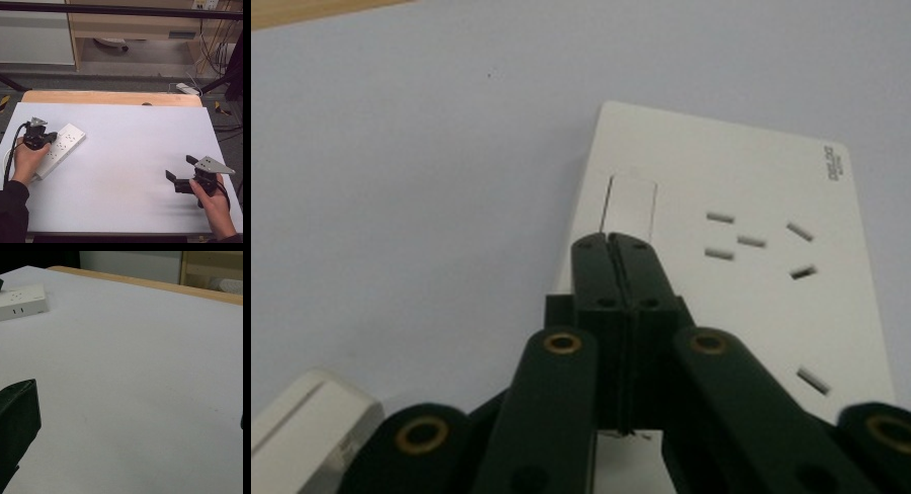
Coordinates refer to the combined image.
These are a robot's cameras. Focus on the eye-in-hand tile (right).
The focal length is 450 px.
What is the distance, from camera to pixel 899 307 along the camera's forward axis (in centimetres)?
15.1

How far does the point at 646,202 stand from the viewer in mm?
133

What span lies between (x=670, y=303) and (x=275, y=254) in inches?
5.13

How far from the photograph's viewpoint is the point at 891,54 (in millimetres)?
226

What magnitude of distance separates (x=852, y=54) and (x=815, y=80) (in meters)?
0.03

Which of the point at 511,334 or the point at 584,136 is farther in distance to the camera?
the point at 584,136

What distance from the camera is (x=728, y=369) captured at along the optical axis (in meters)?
0.07

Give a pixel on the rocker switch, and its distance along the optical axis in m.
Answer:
(631, 202), 0.132 m

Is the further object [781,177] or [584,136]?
[584,136]

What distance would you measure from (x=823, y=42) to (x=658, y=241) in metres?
0.17

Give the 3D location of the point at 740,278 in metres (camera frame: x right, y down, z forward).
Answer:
(0.043, 0.009, 0.122)

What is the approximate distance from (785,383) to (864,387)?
0.064ft

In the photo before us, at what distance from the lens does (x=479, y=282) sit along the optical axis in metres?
0.14

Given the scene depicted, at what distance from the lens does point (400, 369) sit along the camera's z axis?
0.411ft

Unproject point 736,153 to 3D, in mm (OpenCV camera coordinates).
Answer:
(50, -30, 147)

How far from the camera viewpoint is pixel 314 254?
142 mm

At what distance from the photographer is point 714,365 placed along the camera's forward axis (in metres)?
0.07

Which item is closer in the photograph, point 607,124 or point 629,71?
point 607,124
